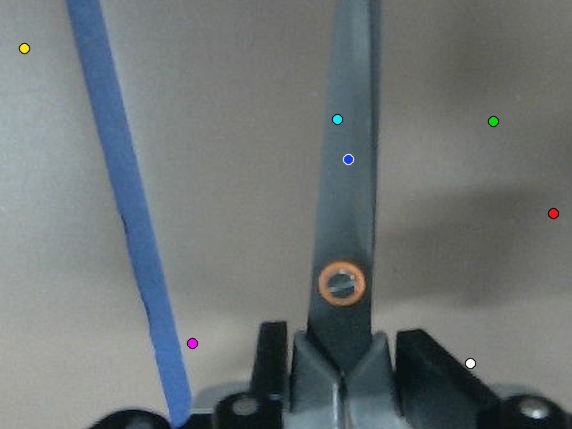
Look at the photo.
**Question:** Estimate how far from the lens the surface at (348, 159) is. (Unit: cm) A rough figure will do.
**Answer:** roughly 13 centimetres

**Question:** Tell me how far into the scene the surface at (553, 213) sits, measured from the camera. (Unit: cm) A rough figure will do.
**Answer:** roughly 16 centimetres

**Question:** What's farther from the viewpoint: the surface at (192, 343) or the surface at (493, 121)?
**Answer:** the surface at (192, 343)

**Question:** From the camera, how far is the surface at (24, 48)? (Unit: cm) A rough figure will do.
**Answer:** roughly 16 centimetres

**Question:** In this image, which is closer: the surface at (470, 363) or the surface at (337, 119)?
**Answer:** the surface at (337, 119)

